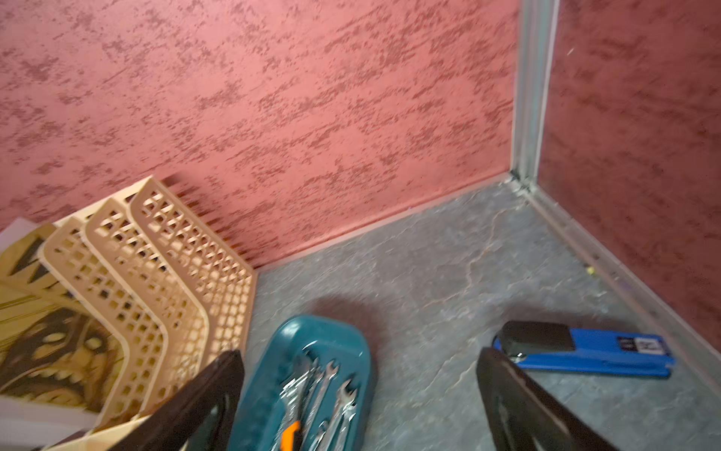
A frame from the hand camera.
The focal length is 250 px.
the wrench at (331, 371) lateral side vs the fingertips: left
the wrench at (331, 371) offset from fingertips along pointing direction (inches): 7.4
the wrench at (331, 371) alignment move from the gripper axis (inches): left: 1.6; down: 10.9
